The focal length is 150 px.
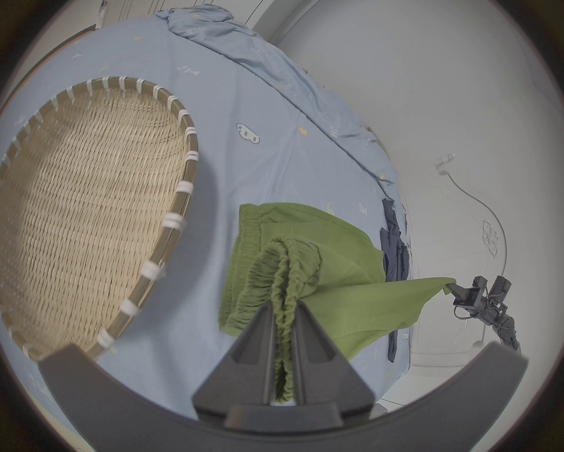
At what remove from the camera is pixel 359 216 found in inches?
17.06

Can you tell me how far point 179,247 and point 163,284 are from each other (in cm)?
4.3

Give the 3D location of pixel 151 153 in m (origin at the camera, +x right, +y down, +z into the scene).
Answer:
(-0.150, -0.084, 0.130)

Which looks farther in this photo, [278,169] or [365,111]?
[365,111]

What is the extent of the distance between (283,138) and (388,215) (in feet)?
1.946

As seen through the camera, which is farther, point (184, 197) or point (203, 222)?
point (203, 222)

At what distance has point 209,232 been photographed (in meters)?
0.173

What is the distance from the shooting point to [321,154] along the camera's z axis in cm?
39.7

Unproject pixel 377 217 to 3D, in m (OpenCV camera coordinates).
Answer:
(0.383, -0.033, 0.543)

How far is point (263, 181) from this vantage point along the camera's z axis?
9.63 inches

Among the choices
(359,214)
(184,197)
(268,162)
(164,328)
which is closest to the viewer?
(184,197)

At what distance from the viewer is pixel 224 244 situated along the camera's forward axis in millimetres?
180

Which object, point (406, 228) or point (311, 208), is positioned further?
point (406, 228)

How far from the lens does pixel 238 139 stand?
23.7 centimetres

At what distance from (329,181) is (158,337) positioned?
17.23 inches

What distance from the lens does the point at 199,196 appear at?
176 mm

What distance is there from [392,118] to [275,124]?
1543mm

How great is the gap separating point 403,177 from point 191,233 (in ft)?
4.962

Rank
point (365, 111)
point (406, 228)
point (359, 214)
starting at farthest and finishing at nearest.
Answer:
1. point (365, 111)
2. point (406, 228)
3. point (359, 214)

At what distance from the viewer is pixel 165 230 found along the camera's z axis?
8.0 cm

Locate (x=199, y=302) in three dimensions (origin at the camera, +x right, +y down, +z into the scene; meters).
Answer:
(-0.091, 0.085, 0.145)

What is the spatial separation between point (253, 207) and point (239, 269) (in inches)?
3.19
